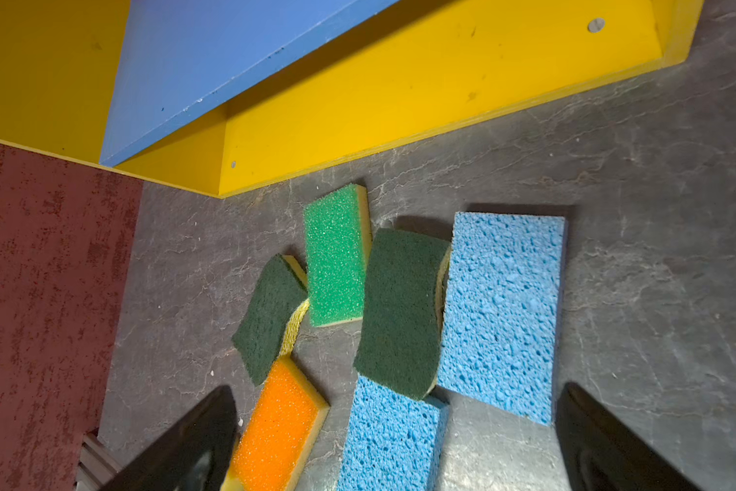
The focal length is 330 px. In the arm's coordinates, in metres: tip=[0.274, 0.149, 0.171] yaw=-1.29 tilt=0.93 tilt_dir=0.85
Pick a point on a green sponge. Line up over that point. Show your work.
Green sponge: pixel (401, 329)
Going straight down, the gripper lands at: (521, 356)
Error right in the picture: about -0.082 m
Error up in the picture: about 0.014 m
Picture right, in the arm's axes = (cos(yaw), sin(yaw)) = (cos(-1.29), sin(-1.29)) = (0.277, -0.961)
Picture up, in the arm's axes = (-sin(yaw), cos(yaw)) = (0.961, 0.277)
Move = error right * picture right + error up * picture up = -0.082 * (0.277, -0.961) + 0.014 * (0.961, 0.277) = (-0.009, 0.083) m
Target = tip + move = (0.274, 0.149) + (-0.009, 0.083) = (0.265, 0.232) m
Length of the move = sqrt((-0.009)^2 + 0.083^2) = 0.083 m
Lined up before moving (within 0.02 m)? 0.083 >= 0.02, so no
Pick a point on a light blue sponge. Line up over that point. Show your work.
Light blue sponge: pixel (502, 294)
Going straight down, the gripper lands at: (521, 356)
Error right in the picture: about -0.008 m
Error up in the picture: about 0.036 m
Picture right, in the arm's axes = (cos(yaw), sin(yaw)) = (cos(-1.29), sin(-1.29)) = (0.277, -0.961)
Picture up, in the arm's axes = (-sin(yaw), cos(yaw)) = (0.961, 0.277)
Move = error right * picture right + error up * picture up = -0.008 * (0.277, -0.961) + 0.036 * (0.961, 0.277) = (0.032, 0.018) m
Target = tip + move = (0.274, 0.149) + (0.032, 0.018) = (0.306, 0.167) m
Length of the move = sqrt(0.032^2 + 0.018^2) = 0.037 m
Lined up before moving (within 0.02 m)? 0.037 >= 0.02, so no
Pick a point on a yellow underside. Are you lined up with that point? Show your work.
Yellow underside: pixel (486, 46)
Going straight down, the gripper lands at: (521, 356)
Error right in the picture: about -0.002 m
Error up in the picture: about 0.217 m
Picture right, in the arm's axes = (cos(yaw), sin(yaw)) = (cos(-1.29), sin(-1.29)) = (0.277, -0.961)
Picture up, in the arm's axes = (-sin(yaw), cos(yaw)) = (0.961, 0.277)
Move = error right * picture right + error up * picture up = -0.002 * (0.277, -0.961) + 0.217 * (0.961, 0.277) = (0.208, 0.062) m
Target = tip + move = (0.274, 0.149) + (0.208, 0.062) = (0.482, 0.211) m
Length of the move = sqrt(0.208^2 + 0.062^2) = 0.217 m
Lined up (within 0.02 m)? 0.217 >= 0.02, so no
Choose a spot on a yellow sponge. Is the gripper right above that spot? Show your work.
Yellow sponge: pixel (291, 411)
Going straight down, the gripper lands at: (521, 356)
Error right in the picture: about -0.208 m
Error up in the picture: about -0.054 m
Picture right, in the arm's axes = (cos(yaw), sin(yaw)) = (cos(-1.29), sin(-1.29)) = (0.277, -0.961)
Picture up, in the arm's axes = (-sin(yaw), cos(yaw)) = (0.961, 0.277)
Move = error right * picture right + error up * picture up = -0.208 * (0.277, -0.961) + (-0.054) * (0.961, 0.277) = (-0.110, 0.185) m
Target = tip + move = (0.274, 0.149) + (-0.110, 0.185) = (0.164, 0.334) m
Length of the move = sqrt((-0.110)^2 + 0.185^2) = 0.215 m
Lined up (within 0.02 m)? 0.215 >= 0.02, so no
